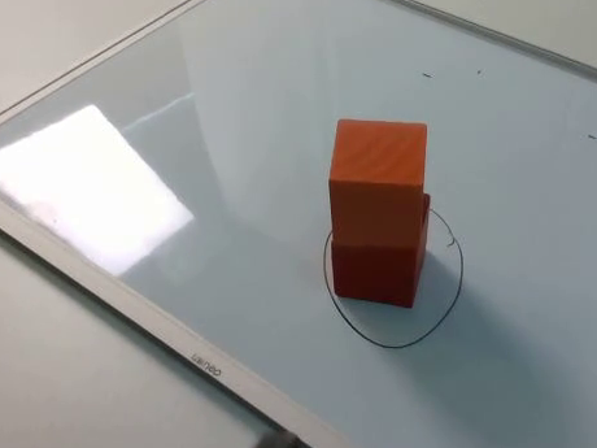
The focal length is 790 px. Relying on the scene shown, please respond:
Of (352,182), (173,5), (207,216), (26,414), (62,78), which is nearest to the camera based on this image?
(352,182)

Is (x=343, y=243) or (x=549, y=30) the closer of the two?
(x=343, y=243)

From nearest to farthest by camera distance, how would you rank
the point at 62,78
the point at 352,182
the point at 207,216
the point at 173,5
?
the point at 352,182, the point at 207,216, the point at 62,78, the point at 173,5

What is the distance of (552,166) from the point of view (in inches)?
21.97

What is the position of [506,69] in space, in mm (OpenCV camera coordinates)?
(168, -124, 644)

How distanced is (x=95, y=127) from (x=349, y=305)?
26.2cm

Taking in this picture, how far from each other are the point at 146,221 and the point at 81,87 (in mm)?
171

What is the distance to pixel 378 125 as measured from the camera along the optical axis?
0.44 m

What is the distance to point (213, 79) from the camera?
25.77 inches

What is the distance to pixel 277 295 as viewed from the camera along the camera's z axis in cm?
49.0

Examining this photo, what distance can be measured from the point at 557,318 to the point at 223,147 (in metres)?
0.27

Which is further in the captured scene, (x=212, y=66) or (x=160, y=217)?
(x=212, y=66)

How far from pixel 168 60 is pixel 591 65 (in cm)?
34.6

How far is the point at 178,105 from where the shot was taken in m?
0.63

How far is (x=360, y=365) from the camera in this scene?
1.477ft

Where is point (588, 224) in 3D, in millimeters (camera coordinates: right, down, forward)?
(191, 0, 517)

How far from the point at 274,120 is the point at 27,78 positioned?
0.704ft

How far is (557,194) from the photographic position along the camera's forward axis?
53.9 centimetres

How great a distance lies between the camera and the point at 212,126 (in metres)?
0.61

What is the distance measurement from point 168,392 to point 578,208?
0.29 meters

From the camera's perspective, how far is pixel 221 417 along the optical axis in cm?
43.7

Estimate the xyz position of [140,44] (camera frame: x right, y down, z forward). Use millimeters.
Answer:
(-134, -152, 696)

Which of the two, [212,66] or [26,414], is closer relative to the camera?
[26,414]
